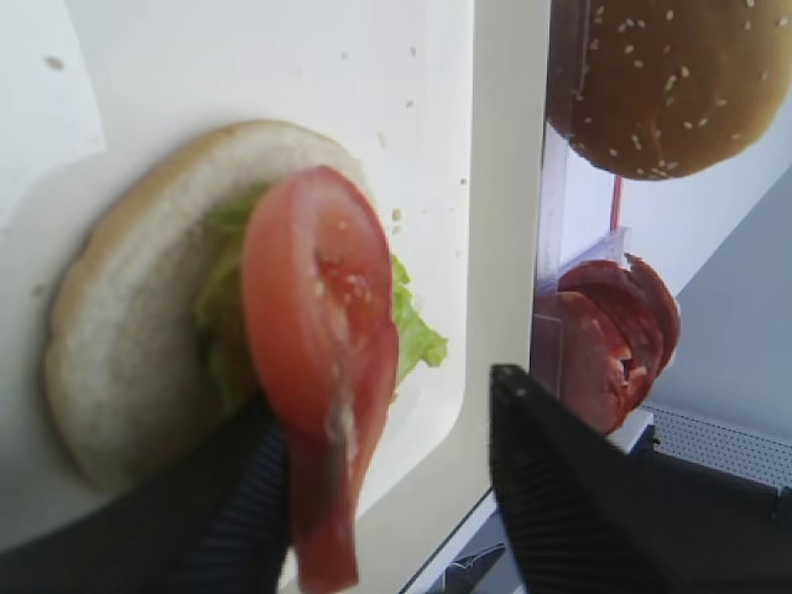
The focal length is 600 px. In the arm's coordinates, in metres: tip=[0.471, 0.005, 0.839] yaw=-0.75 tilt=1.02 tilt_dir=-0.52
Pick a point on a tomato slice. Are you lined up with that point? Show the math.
Tomato slice: pixel (323, 339)
Where the gripper would land if lowered vertically: (235, 368)
Gap right in the image ≈ -0.020 m (as if seen from straight overhead; perspective puts the point's pixel right of the landing spot)
Gap up in the image ≈ 0.018 m
Image right, in the arm's axes = (cos(yaw), sin(yaw)) = (cos(-0.75), sin(-0.75)) = (0.732, -0.682)
Image up, in the arm's axes = (-sin(yaw), cos(yaw)) = (0.682, 0.732)
Move = gap right × image right + gap up × image up = -0.020 × (0.732, -0.682) + 0.018 × (0.682, 0.732) = (-0.002, 0.027) m
Goal = tip + move = (0.471, 0.005) + (-0.002, 0.027) = (0.469, 0.032) m
Length of the move = √((-0.002)² + 0.027²) = 0.027 m
Lined up (within 0.02 m)? 0.027 ≥ 0.02, so no
